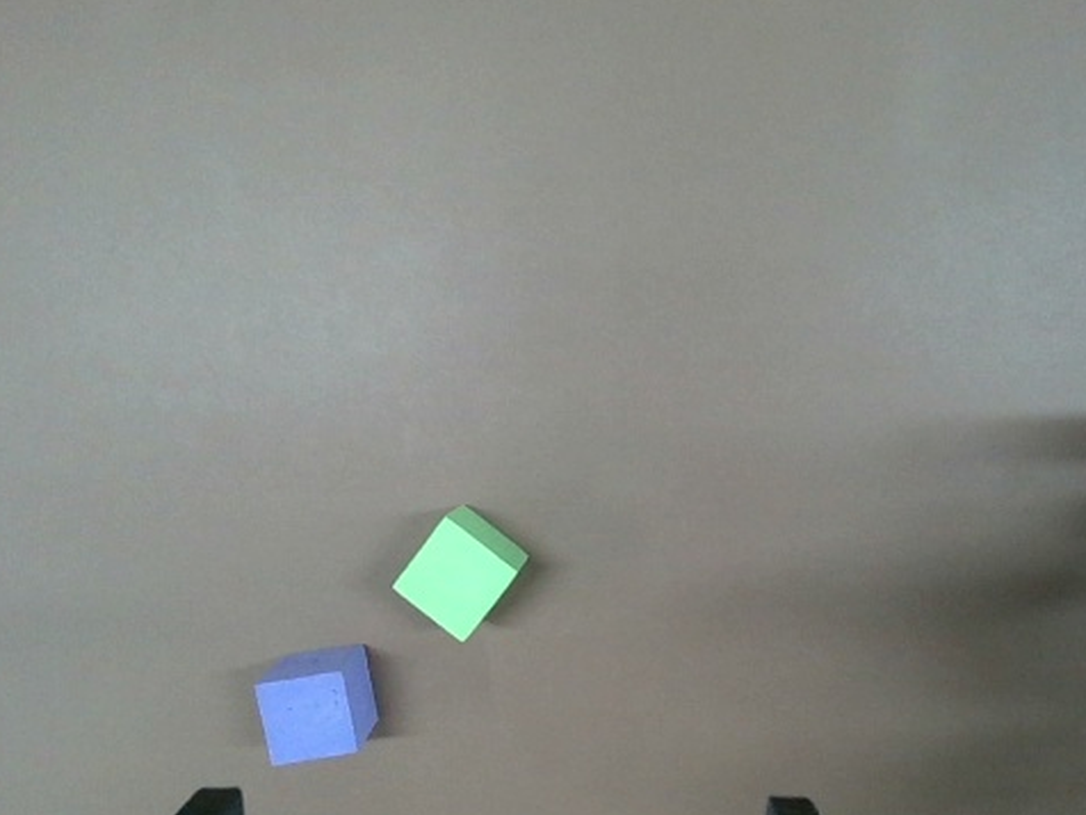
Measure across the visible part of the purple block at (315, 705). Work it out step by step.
Real size ~ 8.0 cm
Endpoints: (261, 716), (375, 694)
Size in the image = sqrt((375 - 261)**2 + (716 - 694)**2) = 116 px
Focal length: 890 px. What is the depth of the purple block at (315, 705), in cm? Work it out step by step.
Distance = focal length * real size / size in the image = 890 * 8.0 / 116 = 61.4 cm
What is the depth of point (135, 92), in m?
0.593
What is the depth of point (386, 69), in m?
0.585
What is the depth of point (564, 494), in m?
0.626
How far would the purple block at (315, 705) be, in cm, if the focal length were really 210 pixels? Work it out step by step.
Distance = focal length * real size / size in the image = 210 * 8.0 / 116 = 14.5 cm
